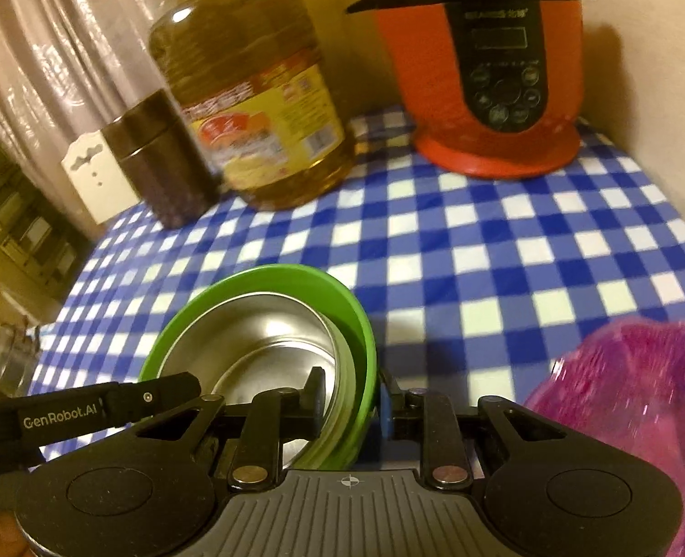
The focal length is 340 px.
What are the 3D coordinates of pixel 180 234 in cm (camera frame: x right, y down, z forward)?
(-23.6, -6.5, 45.6)

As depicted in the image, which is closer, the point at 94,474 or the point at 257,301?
the point at 94,474

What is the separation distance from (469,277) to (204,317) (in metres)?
0.19

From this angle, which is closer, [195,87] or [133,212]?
[195,87]

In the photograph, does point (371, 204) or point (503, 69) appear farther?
point (371, 204)

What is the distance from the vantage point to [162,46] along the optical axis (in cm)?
25.2

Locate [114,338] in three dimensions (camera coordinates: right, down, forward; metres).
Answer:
(-0.284, 0.071, 0.351)

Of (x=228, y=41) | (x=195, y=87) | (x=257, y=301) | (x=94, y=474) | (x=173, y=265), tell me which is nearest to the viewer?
(x=94, y=474)

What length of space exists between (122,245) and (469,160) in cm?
55.7

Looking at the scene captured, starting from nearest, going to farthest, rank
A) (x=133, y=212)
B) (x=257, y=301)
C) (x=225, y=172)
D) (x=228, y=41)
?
(x=257, y=301)
(x=228, y=41)
(x=225, y=172)
(x=133, y=212)

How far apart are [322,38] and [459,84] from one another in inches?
10.26

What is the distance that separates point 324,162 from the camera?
36.6cm

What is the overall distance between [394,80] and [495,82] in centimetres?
26.1

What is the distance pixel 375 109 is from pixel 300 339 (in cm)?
42.9

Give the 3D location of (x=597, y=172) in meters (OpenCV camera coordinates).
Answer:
(0.274, -0.118, 0.279)

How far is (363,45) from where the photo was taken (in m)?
0.41

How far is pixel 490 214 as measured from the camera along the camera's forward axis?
29.0cm

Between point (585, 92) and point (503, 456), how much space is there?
50.7cm

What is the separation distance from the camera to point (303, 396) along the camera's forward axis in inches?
4.06

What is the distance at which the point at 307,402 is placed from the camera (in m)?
0.10

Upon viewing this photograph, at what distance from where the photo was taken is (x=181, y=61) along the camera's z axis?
0.845 ft

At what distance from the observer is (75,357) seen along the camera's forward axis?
35.5 centimetres

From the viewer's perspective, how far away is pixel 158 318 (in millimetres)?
347
